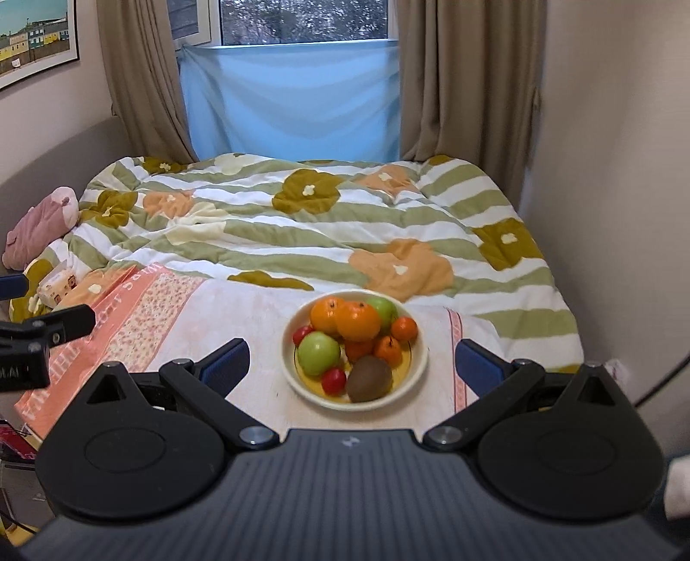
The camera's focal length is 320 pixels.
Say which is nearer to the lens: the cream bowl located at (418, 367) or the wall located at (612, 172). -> The cream bowl is closer.
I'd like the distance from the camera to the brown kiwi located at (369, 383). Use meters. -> Somewhere near 0.362 meters.
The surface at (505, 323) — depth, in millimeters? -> It's 662 millimeters away.
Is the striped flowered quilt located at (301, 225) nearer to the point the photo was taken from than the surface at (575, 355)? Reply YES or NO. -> NO.
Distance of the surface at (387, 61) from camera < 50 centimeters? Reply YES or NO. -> NO.
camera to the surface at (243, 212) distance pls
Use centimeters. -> Somewhere near 106.2 centimeters.
